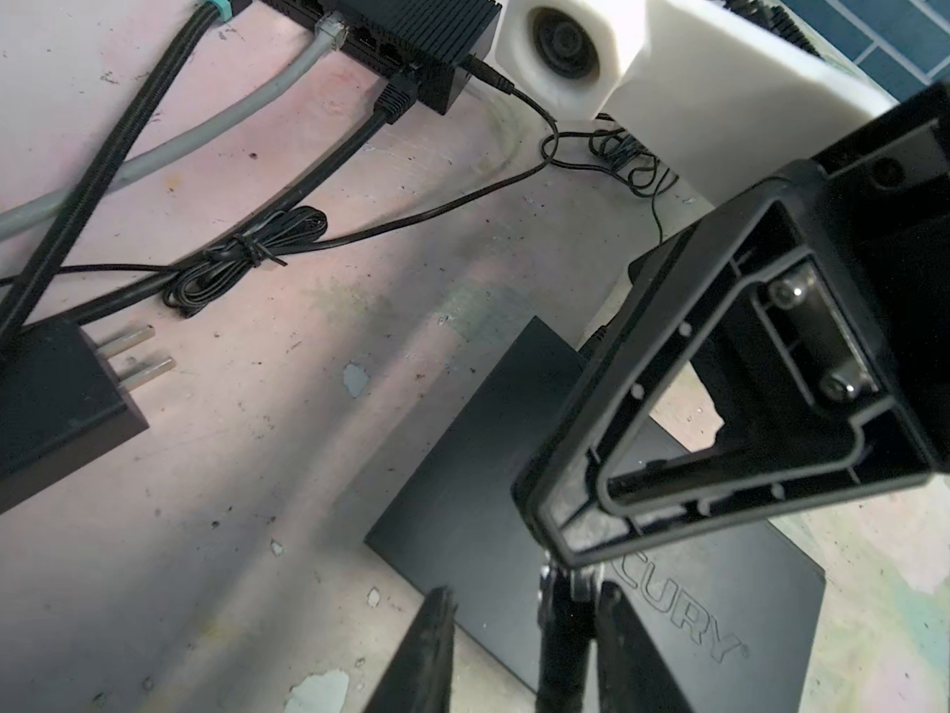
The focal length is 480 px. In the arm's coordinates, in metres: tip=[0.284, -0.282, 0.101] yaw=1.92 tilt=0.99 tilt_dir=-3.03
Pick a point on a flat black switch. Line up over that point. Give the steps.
Flat black switch: pixel (468, 504)
Going straight down, the gripper lands at: (516, 602)
Error right in the picture ~ 0.008 m (measured in the arm's xy plane; from this camera angle, the point appears left of the landing spot)
Error up in the picture ~ 0.027 m
Picture right, in the arm's axes = (cos(yaw), sin(yaw)) = (cos(1.92), sin(1.92)) = (-0.342, 0.940)
Picture up, in the arm's axes = (-sin(yaw), cos(yaw)) = (-0.940, -0.342)
Move = error right * picture right + error up * picture up = 0.008 * (-0.342, 0.940) + 0.027 * (-0.940, -0.342) = (-0.028, -0.002) m
Goal = tip + move = (0.284, -0.282) + (-0.028, -0.002) = (0.256, -0.284) m
Length of the move = sqrt((-0.028)**2 + (-0.002)**2) = 0.028 m
Lined up before the move (within 0.02 m)? 0.028 >= 0.02, so no
